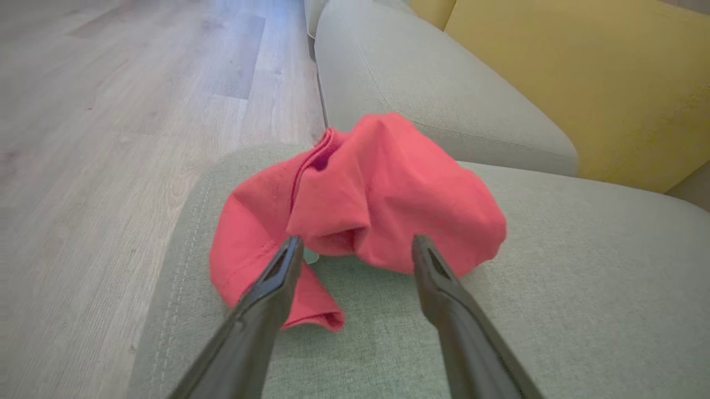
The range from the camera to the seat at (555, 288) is 25.9 centimetres.
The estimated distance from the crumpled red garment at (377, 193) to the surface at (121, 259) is 60.5 centimetres.
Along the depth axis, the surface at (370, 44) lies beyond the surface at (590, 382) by 57.5 centimetres.
